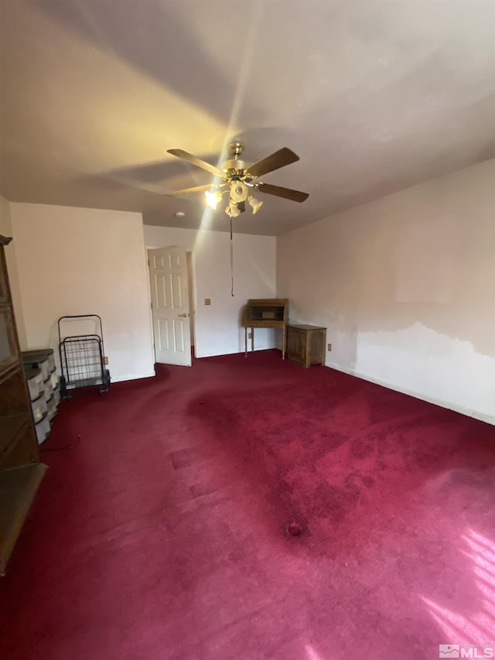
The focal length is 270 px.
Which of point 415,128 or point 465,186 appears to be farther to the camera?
point 465,186

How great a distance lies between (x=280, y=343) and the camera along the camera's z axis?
5996 millimetres

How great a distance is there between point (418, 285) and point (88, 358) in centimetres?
443

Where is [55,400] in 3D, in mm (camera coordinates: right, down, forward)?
(-2124, 778, 2990)

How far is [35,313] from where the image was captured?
11.7 feet

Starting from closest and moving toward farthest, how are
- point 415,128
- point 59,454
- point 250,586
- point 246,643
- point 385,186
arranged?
point 246,643, point 250,586, point 415,128, point 59,454, point 385,186

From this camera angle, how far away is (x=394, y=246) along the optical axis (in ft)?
11.2

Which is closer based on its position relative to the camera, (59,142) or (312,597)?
(312,597)

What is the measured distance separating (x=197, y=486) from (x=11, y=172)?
10.5 ft

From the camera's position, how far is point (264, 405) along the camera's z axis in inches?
126

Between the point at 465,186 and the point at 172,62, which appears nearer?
the point at 172,62

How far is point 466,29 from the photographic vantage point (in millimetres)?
1208

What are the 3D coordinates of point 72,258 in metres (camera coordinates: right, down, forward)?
(-2.35, -0.96, 3.62)

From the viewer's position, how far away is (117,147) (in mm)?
2094

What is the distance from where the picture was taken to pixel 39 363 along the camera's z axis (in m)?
2.67

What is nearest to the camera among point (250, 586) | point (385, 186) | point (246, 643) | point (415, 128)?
point (246, 643)

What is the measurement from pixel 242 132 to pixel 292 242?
351cm

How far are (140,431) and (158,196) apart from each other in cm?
262

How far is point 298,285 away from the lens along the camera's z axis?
5258 millimetres

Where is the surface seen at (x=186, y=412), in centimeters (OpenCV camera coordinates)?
(-69, 94, 306)

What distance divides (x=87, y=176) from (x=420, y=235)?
3.60 metres

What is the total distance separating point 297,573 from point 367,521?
0.56 meters

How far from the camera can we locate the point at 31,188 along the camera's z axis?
2869 millimetres
